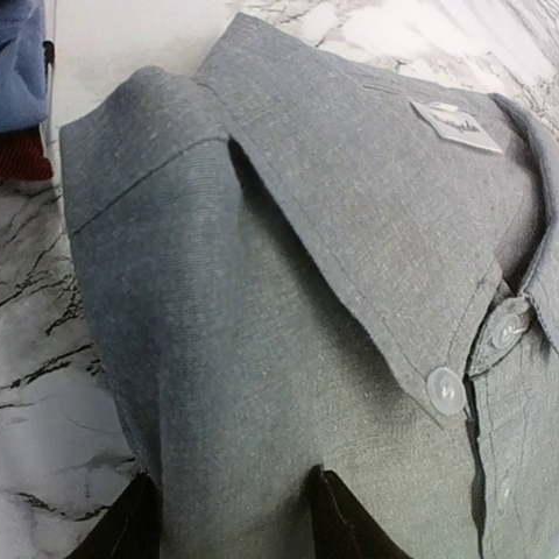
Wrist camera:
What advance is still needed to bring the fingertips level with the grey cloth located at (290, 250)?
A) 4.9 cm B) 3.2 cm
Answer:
B
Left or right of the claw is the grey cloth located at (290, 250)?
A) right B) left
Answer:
A
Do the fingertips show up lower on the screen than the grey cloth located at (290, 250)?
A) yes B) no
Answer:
A
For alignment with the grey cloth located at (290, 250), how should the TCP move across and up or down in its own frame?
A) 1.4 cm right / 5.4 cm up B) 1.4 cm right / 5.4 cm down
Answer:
A
